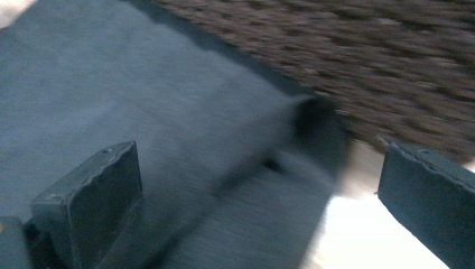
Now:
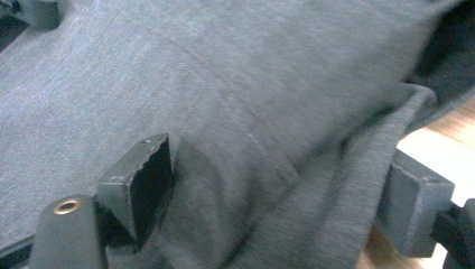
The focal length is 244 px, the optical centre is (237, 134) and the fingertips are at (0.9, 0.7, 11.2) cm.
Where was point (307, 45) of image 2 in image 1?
[226, 108]
